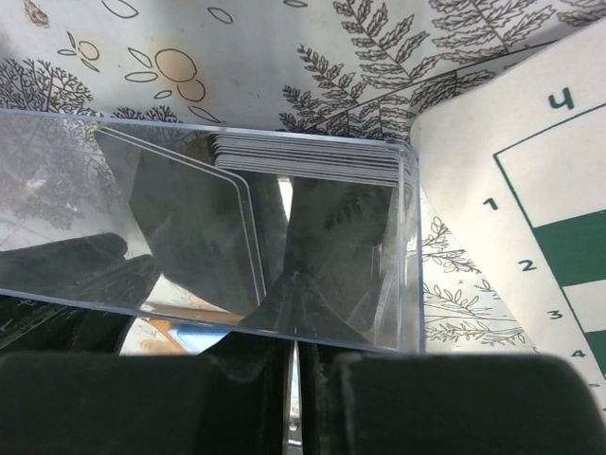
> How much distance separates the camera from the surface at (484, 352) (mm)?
206 mm
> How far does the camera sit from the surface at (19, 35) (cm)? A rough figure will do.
11 cm
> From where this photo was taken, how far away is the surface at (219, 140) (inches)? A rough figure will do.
5 in
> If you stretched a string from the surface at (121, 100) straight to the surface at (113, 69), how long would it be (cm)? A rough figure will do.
1 cm
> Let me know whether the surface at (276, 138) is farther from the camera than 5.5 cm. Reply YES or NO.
YES
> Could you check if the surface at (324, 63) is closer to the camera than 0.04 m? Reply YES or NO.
NO
